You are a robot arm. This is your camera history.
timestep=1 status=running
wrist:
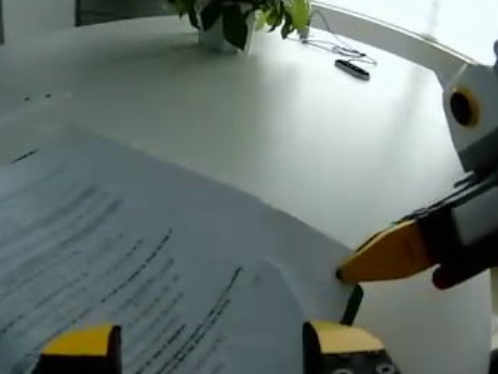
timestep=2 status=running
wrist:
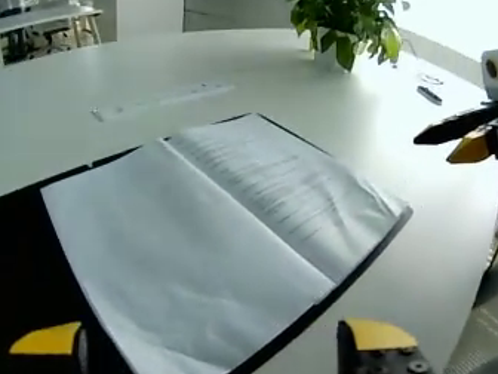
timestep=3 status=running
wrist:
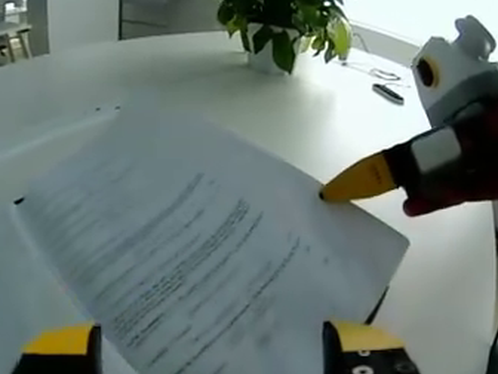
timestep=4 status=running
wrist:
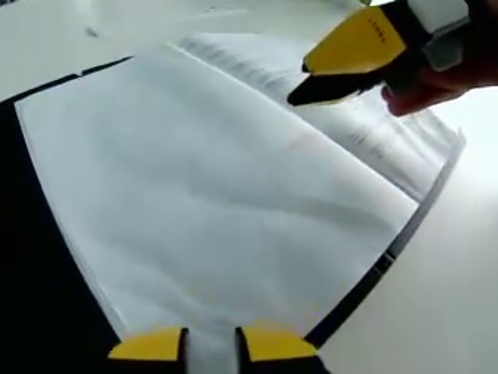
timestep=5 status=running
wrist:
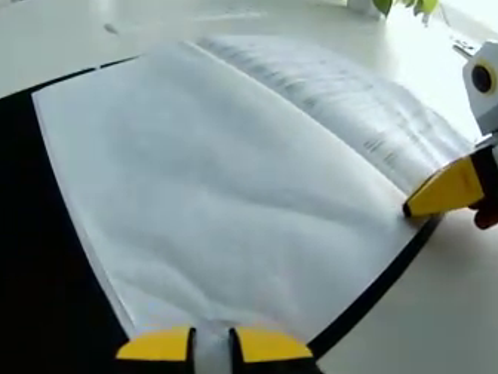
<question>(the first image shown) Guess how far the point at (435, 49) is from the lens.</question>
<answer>around 1690 mm</answer>
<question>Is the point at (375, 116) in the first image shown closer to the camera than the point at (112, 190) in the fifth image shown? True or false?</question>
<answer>false</answer>
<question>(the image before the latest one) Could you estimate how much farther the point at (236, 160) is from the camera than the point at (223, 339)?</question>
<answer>around 77 mm</answer>
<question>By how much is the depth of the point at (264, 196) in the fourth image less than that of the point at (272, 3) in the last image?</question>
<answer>439 mm</answer>
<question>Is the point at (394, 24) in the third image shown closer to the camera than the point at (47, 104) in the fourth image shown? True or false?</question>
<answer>false</answer>
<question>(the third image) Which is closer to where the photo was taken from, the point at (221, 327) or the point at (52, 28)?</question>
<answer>the point at (221, 327)</answer>
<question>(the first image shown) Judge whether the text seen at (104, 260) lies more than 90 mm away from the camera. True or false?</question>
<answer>true</answer>
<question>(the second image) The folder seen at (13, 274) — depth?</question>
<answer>around 227 mm</answer>
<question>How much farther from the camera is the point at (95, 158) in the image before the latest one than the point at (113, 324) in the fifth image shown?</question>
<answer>72 mm</answer>
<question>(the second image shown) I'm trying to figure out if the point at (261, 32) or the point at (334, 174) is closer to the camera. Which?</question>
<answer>the point at (334, 174)</answer>
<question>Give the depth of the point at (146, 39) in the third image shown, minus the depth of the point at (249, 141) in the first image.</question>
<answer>669 mm</answer>
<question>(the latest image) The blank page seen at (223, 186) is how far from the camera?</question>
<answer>around 183 mm</answer>
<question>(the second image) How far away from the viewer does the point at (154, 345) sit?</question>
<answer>around 209 mm</answer>
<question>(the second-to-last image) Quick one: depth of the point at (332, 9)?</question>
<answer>around 684 mm</answer>
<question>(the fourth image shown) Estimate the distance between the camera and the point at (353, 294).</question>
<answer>around 149 mm</answer>
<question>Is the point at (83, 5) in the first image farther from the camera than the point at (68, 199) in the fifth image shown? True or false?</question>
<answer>true</answer>
